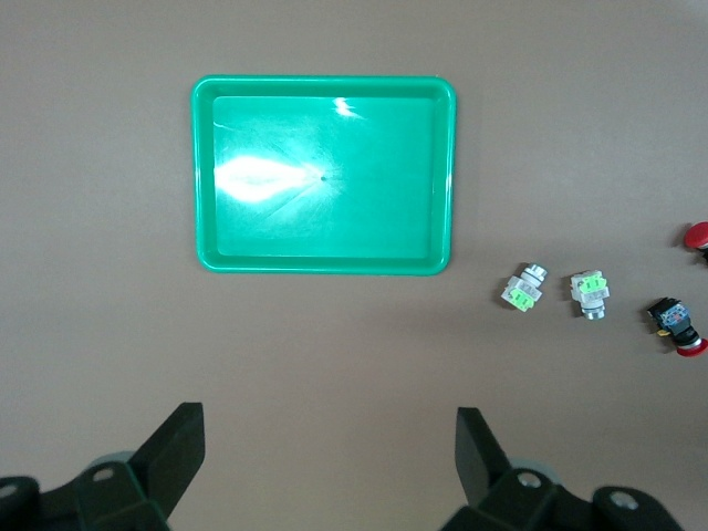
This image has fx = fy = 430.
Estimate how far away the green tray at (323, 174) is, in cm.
56.1
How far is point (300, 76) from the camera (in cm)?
53.9
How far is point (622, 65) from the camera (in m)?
0.555
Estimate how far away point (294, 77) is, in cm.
53.9
